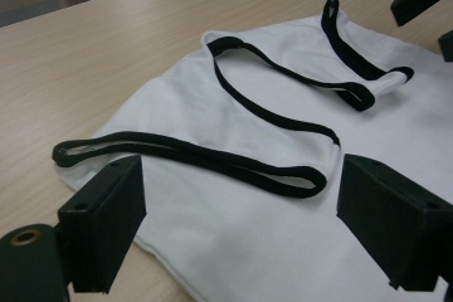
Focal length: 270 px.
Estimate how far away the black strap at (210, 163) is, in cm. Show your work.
Physical span ≈ 17.4 cm
Edge pixels: (59, 144), (325, 178)
Span in the image = √((325 − 59)² + (178 − 144)²) = 268 px
Distance from the camera = focal length × physical span ÷ span in the image = 270 × 17.4 ÷ 268 = 17.5 cm
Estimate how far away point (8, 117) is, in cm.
22.3
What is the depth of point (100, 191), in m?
0.074
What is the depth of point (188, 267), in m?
0.140
